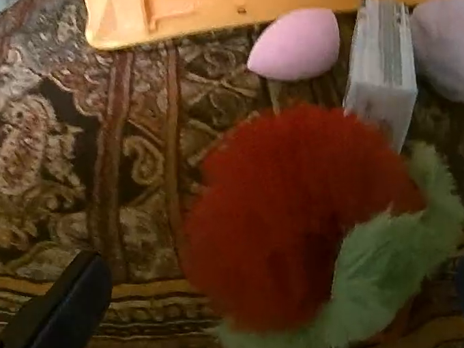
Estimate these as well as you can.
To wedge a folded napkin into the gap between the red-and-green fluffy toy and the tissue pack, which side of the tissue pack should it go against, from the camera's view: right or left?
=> left
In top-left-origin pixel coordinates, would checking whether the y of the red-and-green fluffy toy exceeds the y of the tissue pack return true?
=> yes
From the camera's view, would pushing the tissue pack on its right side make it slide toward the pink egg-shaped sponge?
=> yes
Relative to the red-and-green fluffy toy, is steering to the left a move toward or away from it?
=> away from
